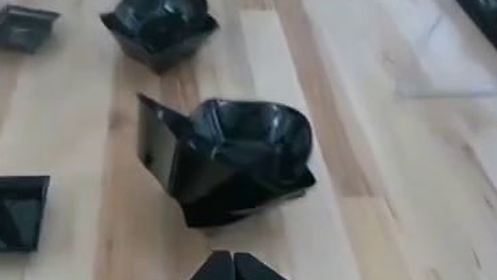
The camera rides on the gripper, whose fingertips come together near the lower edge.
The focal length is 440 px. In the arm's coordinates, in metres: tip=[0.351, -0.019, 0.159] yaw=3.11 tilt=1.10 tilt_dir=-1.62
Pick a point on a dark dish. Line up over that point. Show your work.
Dark dish: at (157, 16)
Going straight down, the gripper lands: below the picture
Gap right in the picture ~ -0.041 m
Gap up in the picture ~ 0.340 m
Picture right, in the arm's axes = (cos(yaw), sin(yaw)) = (cos(3.11), sin(3.11)) = (-1.000, 0.032)
Picture up, in the arm's axes = (-sin(yaw), cos(yaw)) = (-0.032, -1.000)
Move = gap right * picture right + gap up * picture up = -0.041 * (-1.000, 0.032) + 0.340 * (-0.032, -1.000) = (0.030, -0.341) m
Target = tip + move = (0.351, -0.019) + (0.030, -0.341) = (0.381, -0.360) m
Distance to move = sqrt(0.030**2 + (-0.341)**2) = 0.342 m
Already lined up (within 0.02 m)? 0.342 >= 0.02, so no
